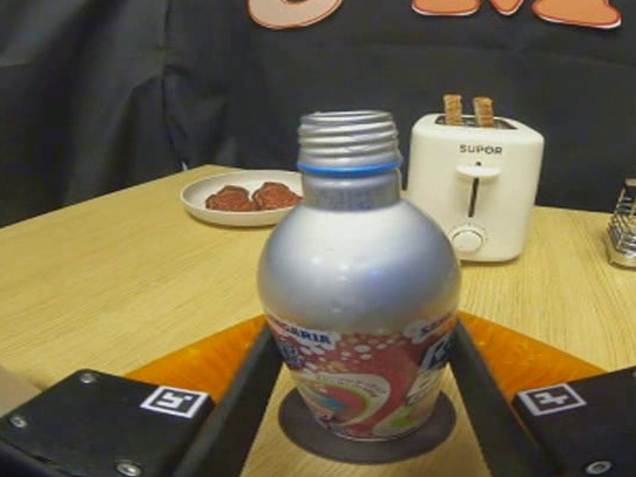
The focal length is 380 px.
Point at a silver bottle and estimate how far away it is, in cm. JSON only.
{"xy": [357, 258], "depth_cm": 10.0}
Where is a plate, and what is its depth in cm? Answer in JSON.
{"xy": [247, 179], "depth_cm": 59.1}
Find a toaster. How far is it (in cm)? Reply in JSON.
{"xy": [477, 164], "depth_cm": 33.8}
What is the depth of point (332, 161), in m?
0.101
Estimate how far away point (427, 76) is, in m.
0.679
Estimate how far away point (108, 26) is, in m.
0.670
